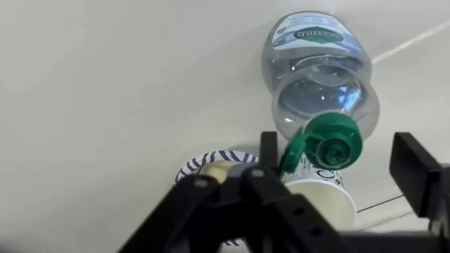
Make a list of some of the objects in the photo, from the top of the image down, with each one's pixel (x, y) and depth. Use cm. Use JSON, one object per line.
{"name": "clear plastic soap bottle", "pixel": [313, 66], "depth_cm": 22.3}
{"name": "striped paper plate", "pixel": [193, 165], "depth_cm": 41.8}
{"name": "white paper cup", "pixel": [324, 189], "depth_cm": 31.9}

